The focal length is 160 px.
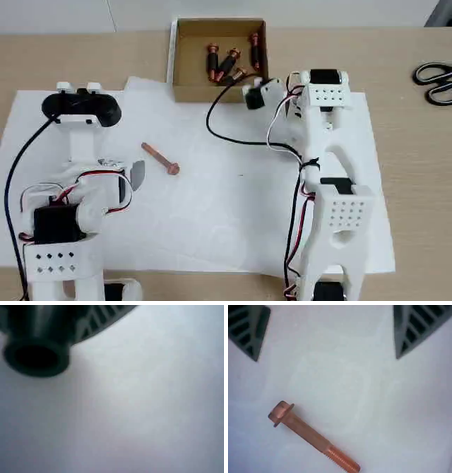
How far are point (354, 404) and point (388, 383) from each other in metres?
0.064

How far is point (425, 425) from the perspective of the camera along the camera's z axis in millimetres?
247

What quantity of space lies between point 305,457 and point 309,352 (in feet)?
0.527

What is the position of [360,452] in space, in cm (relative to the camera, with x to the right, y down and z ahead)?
(3.7, 10.1, 24.5)

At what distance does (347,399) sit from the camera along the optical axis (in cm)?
24.9

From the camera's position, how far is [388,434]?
0.812 feet

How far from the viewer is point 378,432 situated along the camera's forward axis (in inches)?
9.75

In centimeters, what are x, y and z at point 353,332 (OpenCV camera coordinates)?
(2.7, -8.6, 25.4)

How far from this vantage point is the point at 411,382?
25.1 centimetres

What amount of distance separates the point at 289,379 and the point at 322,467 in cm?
14.1

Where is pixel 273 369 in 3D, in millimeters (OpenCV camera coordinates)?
(-97, -27, 245)

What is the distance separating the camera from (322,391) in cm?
24.7

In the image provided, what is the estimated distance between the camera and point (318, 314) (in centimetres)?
25.2

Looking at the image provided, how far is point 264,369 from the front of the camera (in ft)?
0.807

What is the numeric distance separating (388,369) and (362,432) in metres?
0.107

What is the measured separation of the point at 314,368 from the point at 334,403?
0.204 ft

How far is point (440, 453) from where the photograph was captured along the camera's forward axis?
0.242 metres

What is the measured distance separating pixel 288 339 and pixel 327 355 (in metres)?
0.065
